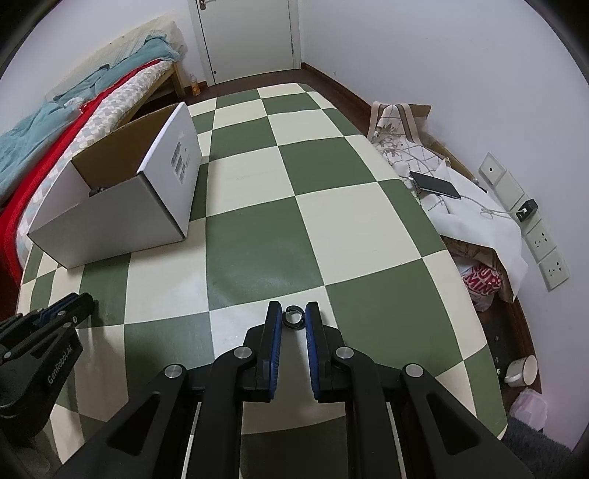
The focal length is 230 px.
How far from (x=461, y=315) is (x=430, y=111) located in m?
0.80

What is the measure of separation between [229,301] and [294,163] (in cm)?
14.0

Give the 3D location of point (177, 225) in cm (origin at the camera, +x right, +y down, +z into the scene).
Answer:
(-8.6, -1.9, 15.3)

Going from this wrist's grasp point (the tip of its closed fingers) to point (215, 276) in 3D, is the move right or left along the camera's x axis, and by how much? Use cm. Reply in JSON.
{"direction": "left", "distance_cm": 5.5}

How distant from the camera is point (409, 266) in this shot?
0.473 ft

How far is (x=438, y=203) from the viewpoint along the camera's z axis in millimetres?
482

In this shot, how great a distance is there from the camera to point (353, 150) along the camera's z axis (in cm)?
21.5

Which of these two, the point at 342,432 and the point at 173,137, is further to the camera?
the point at 173,137

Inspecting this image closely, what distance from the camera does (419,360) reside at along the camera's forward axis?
0.11 metres

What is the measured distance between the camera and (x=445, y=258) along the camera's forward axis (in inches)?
5.72

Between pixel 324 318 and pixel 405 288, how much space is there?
0.06 m

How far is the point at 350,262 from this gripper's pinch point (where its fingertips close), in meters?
0.05

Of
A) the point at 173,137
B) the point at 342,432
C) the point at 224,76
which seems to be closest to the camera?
the point at 342,432

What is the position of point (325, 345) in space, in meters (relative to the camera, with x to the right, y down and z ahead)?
(0.012, 0.035, 0.078)

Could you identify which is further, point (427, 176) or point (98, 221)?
point (427, 176)

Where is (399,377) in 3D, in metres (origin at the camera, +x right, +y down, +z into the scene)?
(0.035, 0.042, 0.060)

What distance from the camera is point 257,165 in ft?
0.68

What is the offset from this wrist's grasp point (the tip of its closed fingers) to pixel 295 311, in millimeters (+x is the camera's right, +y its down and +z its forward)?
(0, 0, 2)

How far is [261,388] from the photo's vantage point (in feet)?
0.20

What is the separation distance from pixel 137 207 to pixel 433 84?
0.95 metres

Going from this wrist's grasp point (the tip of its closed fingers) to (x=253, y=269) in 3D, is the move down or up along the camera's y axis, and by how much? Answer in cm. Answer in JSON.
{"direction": "up", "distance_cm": 2.4}

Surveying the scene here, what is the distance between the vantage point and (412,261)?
14.6cm

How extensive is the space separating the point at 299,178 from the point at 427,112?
73.6 centimetres

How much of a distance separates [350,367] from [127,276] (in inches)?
7.17

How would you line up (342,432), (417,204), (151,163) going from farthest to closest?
(417,204), (151,163), (342,432)

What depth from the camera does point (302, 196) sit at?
0.18 meters

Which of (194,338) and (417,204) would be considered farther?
(417,204)
